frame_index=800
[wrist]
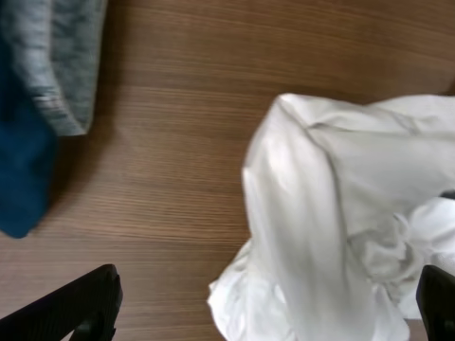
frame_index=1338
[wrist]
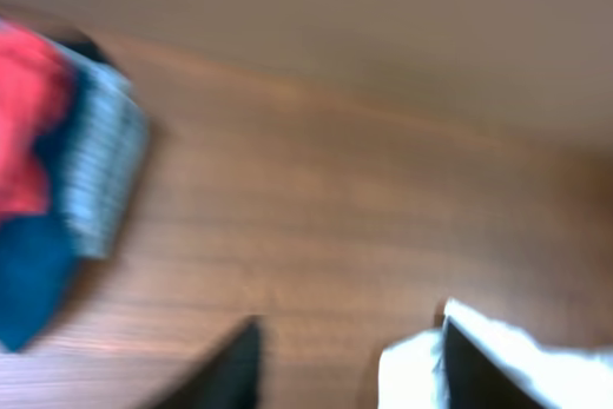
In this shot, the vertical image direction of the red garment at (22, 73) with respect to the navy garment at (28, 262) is up.
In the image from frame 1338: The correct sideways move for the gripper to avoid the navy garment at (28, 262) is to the right.
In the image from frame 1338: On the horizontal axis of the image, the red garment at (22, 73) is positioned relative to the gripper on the left.
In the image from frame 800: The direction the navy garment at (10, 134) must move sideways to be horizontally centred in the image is right.
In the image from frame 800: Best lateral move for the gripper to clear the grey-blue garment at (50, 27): right.
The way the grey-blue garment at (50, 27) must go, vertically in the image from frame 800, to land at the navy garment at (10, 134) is down.
